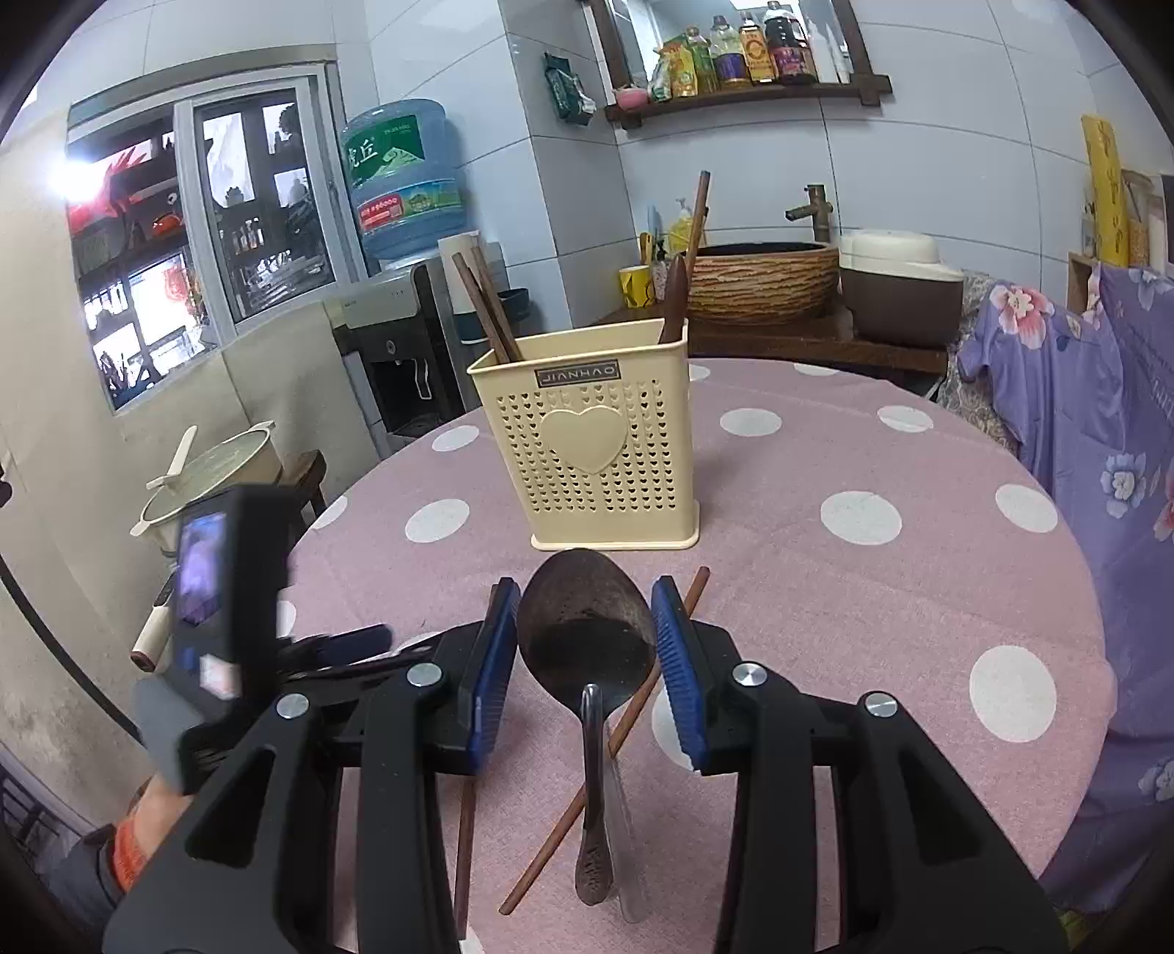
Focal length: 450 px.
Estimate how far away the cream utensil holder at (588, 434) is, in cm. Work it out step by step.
Actual size: about 13.2 cm
Opposite edges: (497, 444), (691, 432)
Size in the image = sqrt((691 - 497)^2 + (444 - 432)^2) = 194 px
Depth = focal length * actual size / size in the image = 450 * 13.2 / 194 = 30.6 cm
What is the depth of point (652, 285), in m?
1.109
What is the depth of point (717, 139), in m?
0.909
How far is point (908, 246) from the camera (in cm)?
49.2
